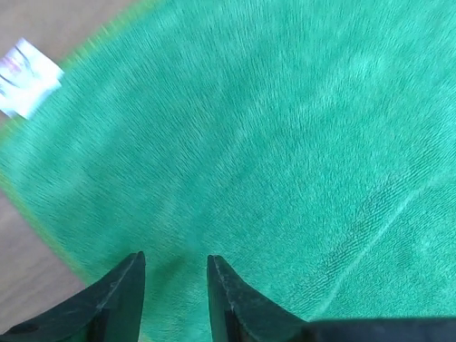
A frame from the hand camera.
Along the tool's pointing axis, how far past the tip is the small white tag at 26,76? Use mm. 52 millimetres.
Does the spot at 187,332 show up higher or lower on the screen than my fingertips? Lower.
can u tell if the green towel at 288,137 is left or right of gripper Right.
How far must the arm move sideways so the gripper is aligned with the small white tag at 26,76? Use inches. 2.3 inches to the left.
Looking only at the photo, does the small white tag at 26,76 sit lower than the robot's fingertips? No.
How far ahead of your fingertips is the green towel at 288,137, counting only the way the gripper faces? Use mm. 48 millimetres.
